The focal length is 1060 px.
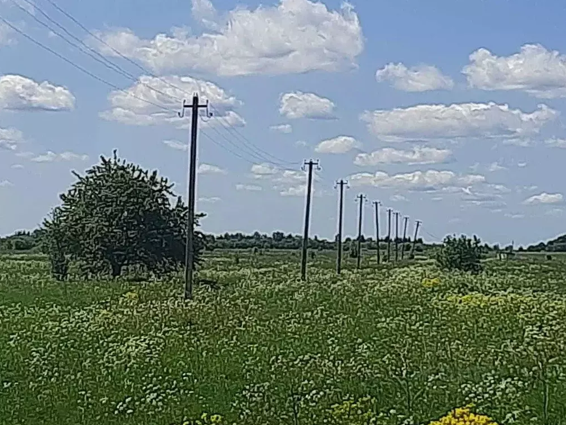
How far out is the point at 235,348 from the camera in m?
18.1

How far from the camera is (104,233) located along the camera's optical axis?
46.1 meters

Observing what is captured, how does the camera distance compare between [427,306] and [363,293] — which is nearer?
[427,306]

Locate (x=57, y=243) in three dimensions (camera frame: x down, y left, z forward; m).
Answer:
(1.41, 10.18, 47.67)

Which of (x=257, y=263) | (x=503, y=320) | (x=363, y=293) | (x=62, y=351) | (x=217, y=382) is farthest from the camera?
(x=257, y=263)

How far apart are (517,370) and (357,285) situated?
21290 millimetres

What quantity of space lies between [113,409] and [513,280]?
98.9ft

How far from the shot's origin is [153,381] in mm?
15094

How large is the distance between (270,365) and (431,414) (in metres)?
4.65

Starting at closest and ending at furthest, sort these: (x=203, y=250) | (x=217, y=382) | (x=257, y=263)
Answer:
1. (x=217, y=382)
2. (x=203, y=250)
3. (x=257, y=263)

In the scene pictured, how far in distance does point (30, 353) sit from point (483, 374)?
816 cm

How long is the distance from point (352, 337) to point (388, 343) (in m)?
1.21

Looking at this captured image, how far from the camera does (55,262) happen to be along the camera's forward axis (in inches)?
1890

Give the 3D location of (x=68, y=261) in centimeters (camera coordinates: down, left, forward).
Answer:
(224, 976, 4798)

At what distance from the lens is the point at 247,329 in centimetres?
2072

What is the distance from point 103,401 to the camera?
1366cm

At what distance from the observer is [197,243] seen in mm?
47785

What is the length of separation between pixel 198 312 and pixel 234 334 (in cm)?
422

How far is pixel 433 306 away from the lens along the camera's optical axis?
84.1 feet

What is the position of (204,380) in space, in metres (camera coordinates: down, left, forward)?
(2.39, 1.12, 15.05)

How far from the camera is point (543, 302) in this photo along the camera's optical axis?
26364mm

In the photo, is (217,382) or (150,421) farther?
(217,382)

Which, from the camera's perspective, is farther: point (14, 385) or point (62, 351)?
point (62, 351)
